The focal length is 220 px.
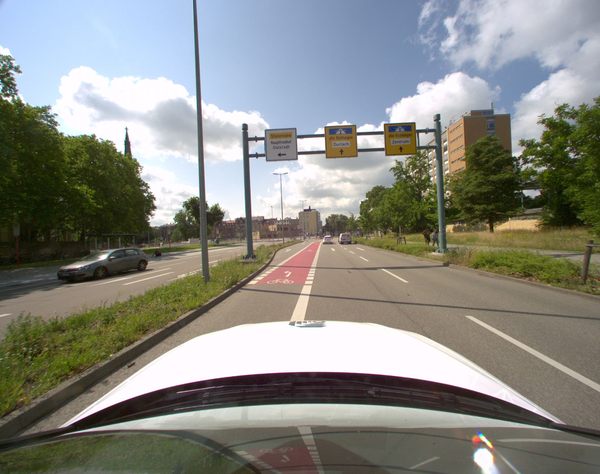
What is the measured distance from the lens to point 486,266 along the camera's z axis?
26.8 ft

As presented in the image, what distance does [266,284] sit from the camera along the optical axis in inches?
279

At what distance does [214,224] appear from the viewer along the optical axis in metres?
52.3

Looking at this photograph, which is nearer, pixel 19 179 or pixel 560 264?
pixel 560 264

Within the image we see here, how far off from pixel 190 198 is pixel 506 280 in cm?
5310

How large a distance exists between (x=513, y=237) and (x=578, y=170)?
50.8 ft

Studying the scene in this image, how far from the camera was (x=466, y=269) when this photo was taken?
29.1 ft

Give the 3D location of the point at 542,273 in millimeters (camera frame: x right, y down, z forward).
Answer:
(6522, 1035, 6148)

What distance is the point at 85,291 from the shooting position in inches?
315

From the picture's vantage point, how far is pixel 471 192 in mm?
26583

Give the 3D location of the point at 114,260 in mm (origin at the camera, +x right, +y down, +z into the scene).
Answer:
(-10217, 1347, 12125)

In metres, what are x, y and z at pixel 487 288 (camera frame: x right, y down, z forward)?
(4.83, 1.37, 5.92)

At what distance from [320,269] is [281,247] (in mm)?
21182

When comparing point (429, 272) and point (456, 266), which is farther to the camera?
point (456, 266)

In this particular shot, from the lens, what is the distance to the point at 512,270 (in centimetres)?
735

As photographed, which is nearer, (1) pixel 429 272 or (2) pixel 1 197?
(1) pixel 429 272

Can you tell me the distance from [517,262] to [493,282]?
4.11 ft

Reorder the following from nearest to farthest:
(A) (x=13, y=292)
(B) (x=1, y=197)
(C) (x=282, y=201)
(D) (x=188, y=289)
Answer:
(D) (x=188, y=289) < (A) (x=13, y=292) < (B) (x=1, y=197) < (C) (x=282, y=201)

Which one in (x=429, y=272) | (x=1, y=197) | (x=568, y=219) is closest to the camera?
(x=429, y=272)

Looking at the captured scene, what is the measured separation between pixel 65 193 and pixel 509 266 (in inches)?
1253

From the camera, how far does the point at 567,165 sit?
5.71m

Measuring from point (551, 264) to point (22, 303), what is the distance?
16.3m

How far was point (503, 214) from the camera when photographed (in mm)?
23245
